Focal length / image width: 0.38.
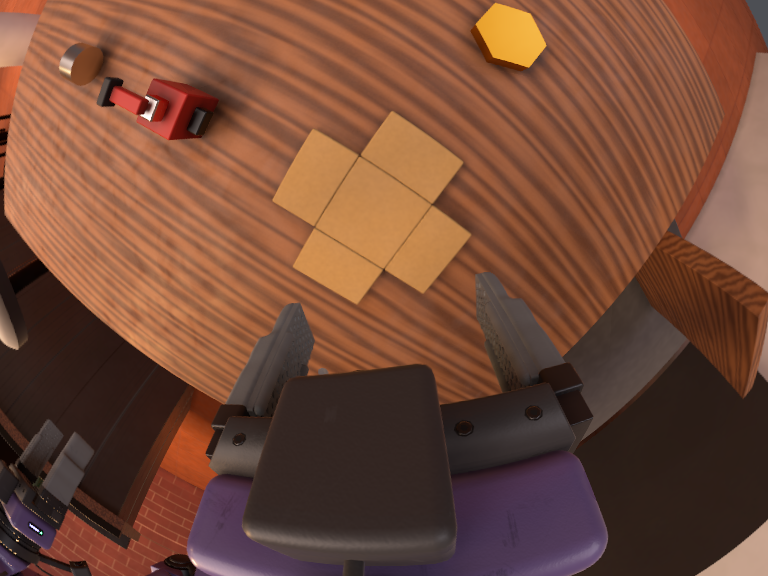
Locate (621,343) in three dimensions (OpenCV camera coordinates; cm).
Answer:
(74.8, 17.5, 68.9)

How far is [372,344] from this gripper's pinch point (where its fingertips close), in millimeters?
190

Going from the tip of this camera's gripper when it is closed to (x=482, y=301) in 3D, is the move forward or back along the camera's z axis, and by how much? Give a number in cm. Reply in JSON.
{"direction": "back", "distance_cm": 2.0}

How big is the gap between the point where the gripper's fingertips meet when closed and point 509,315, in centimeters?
6.8

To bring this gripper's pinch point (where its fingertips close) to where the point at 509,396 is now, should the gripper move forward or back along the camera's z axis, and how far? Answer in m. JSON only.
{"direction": "back", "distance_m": 0.092}

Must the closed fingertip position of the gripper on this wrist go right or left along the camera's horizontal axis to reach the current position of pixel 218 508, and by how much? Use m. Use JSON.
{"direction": "left", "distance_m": 0.043}

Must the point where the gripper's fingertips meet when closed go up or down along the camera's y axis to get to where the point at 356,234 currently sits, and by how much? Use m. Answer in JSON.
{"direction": "up", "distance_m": 0.063}

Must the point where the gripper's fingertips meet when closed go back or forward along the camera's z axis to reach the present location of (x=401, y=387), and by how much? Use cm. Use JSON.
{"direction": "back", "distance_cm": 10.8}

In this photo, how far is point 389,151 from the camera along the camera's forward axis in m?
0.23

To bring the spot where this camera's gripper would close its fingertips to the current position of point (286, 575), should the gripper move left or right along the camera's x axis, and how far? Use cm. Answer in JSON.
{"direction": "left", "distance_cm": 2.2}

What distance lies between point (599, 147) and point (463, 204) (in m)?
0.17

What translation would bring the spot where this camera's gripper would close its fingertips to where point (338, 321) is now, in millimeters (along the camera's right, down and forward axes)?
(-55, 26, 166)

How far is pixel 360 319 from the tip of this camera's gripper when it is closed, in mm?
169

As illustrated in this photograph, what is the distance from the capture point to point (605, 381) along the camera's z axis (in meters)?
0.77

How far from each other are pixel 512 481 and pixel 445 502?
26 mm

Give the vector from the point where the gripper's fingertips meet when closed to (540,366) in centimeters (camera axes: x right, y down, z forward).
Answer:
(4.8, 1.4, -7.5)

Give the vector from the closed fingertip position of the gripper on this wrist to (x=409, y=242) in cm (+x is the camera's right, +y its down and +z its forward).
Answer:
(2.1, -5.5, 11.7)

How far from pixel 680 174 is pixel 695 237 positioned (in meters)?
1.58

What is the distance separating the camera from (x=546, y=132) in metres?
0.23

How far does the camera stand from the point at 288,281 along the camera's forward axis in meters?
0.30
